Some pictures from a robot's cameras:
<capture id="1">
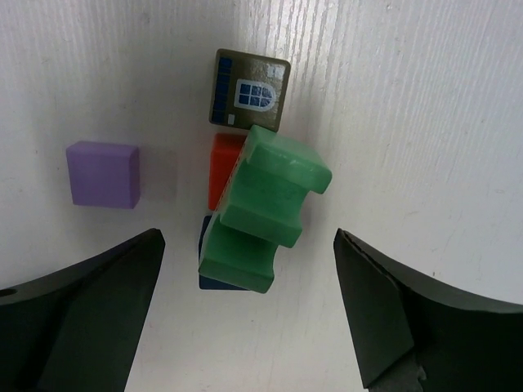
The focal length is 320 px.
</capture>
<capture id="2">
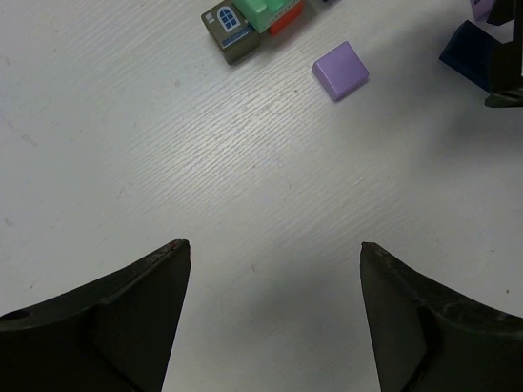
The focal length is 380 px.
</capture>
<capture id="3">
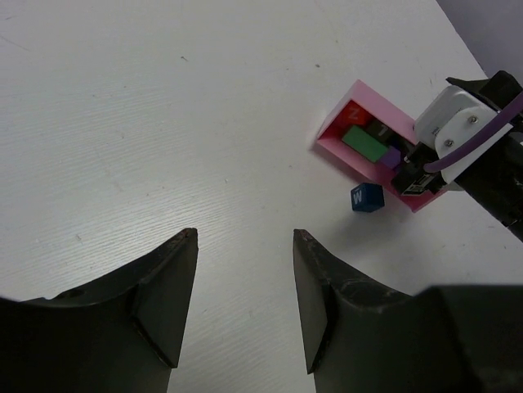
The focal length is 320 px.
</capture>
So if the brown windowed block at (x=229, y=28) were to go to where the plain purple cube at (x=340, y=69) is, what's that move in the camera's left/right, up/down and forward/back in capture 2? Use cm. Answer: right: 7.8; down: 2.1; forward: 1.8
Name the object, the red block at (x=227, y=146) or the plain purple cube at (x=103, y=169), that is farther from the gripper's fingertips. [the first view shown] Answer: plain purple cube
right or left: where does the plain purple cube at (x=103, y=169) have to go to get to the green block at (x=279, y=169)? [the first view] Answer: right
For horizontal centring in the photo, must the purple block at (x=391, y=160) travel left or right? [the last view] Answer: left
